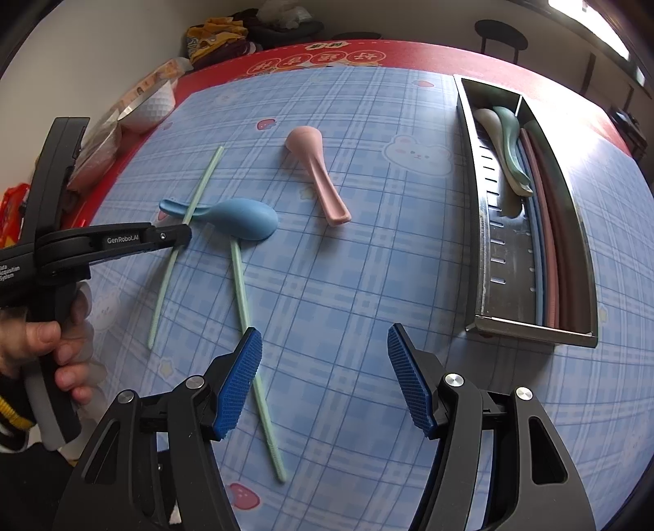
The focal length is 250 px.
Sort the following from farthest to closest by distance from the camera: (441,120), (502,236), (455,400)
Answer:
(441,120) → (502,236) → (455,400)

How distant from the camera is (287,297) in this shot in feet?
0.564

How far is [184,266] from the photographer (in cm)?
20.4

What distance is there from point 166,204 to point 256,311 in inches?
6.57

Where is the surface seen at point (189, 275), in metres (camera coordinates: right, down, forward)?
(-0.116, 0.004, 0.198)

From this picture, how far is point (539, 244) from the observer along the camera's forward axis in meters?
0.141

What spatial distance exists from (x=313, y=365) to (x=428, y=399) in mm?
94

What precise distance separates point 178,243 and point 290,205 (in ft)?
0.343

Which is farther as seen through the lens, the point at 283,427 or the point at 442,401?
the point at 283,427

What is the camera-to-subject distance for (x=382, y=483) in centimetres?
11.0

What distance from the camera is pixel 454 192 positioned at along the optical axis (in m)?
0.179

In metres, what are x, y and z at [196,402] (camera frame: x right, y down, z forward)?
(-0.040, 0.041, 0.064)

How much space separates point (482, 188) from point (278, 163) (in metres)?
0.185

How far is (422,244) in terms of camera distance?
0.549 feet

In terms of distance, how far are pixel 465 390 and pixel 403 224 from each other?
0.135 m

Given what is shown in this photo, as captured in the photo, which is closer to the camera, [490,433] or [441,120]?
[490,433]

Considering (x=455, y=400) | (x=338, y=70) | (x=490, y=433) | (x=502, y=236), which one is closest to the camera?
(x=455, y=400)

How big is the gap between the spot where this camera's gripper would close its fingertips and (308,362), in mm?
32

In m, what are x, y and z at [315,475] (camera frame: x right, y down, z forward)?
(-0.004, 0.127, 0.119)

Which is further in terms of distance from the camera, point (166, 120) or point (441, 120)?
point (166, 120)

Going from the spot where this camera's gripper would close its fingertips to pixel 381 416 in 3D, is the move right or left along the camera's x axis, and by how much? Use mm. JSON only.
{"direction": "right", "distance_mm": 33}

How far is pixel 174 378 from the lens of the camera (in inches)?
6.41

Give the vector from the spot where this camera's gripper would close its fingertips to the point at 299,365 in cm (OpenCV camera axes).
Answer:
(-1.6, 2.3, 2.2)

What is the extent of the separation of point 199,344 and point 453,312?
182 millimetres

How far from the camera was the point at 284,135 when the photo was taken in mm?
250

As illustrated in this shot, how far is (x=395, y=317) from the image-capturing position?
0.497 feet

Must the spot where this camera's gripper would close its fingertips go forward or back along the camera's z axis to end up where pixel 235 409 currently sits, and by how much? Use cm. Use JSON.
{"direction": "back", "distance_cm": 5.3}
